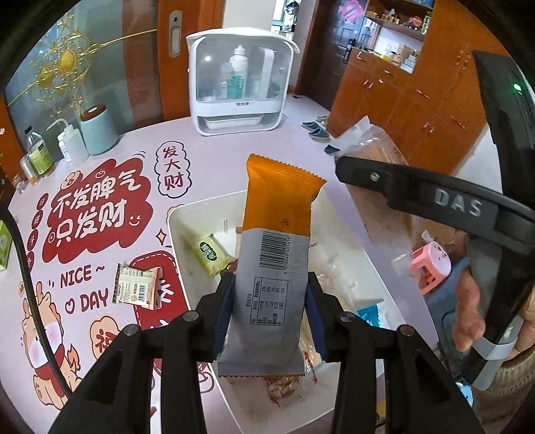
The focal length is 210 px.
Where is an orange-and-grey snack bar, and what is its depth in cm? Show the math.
Location: (274, 267)
Opposite edges: (238, 266), (307, 274)
Size in the image = sqrt((307 - 238)^2 + (274 - 266)^2) = 69 px
Physical size ≈ 3.7 cm
Distance from the camera = focal length * physical size / size in the image = 210 * 3.7 / 69 = 11.3 cm
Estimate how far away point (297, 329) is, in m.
0.099
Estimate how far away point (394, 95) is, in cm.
117.2
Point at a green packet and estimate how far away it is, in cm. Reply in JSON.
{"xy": [211, 254], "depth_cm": 30.9}
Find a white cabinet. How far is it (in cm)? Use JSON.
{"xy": [238, 83], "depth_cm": 43.0}
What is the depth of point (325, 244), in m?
0.351
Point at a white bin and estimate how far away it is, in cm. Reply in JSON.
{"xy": [174, 227], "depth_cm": 26.6}
